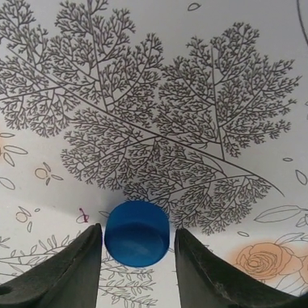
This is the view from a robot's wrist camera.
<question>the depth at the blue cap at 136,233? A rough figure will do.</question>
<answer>about 135 millimeters</answer>
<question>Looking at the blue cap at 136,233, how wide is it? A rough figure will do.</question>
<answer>about 28 millimeters</answer>
